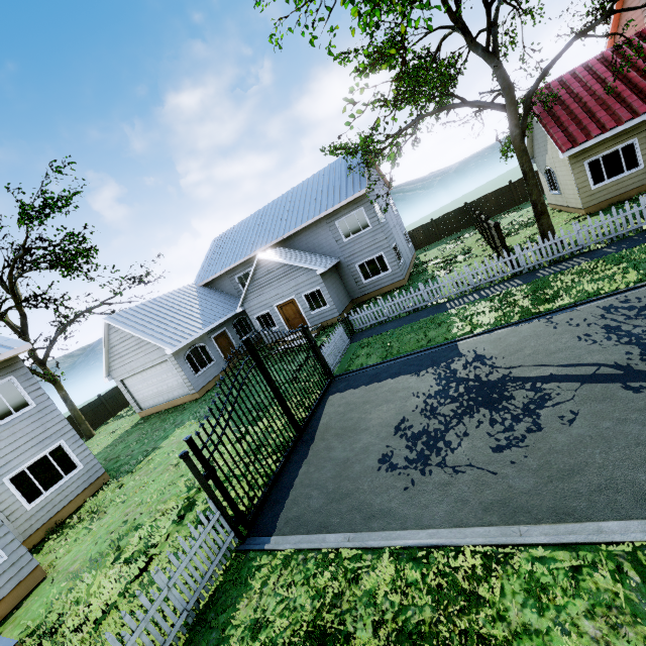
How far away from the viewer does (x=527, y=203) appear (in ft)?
87.6

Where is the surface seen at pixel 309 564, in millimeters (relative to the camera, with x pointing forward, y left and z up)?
(5629, 237, -4213)

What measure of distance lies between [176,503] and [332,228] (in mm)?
16819

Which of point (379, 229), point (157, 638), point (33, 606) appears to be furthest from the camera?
point (379, 229)

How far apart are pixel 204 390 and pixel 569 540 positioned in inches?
728

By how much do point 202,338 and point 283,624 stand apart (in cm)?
1767

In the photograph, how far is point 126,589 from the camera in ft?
23.5

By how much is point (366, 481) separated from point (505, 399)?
3561mm

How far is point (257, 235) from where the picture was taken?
2402 centimetres

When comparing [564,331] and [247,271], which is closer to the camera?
[564,331]

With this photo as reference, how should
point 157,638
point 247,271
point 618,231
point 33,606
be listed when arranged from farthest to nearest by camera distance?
point 247,271 → point 618,231 → point 33,606 → point 157,638

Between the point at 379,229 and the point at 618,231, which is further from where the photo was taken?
the point at 379,229

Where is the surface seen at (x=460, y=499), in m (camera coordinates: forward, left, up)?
(5.50, -2.35, -3.00)

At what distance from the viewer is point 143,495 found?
35.5 ft

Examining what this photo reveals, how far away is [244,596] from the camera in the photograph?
5.68m

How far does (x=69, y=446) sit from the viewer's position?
41.9ft

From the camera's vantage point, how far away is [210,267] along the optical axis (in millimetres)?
25625

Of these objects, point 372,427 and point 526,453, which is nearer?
point 526,453

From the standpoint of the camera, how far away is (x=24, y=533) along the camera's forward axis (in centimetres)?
1097

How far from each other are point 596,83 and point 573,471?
1954cm

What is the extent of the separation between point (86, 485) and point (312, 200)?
64.0ft

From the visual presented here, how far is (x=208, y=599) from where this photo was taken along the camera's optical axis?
5.98m

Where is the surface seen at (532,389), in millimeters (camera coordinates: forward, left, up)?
(7070, -4585, -1447)
